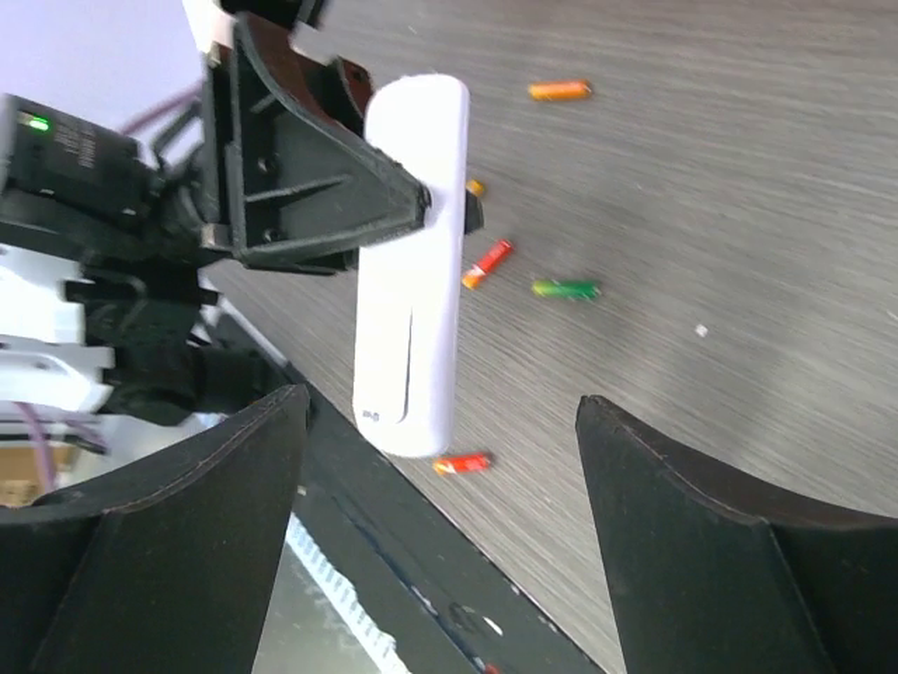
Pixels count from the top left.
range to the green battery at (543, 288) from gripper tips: 21 centimeters
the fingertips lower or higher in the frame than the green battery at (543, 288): lower
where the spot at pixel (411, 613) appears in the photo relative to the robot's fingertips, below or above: below
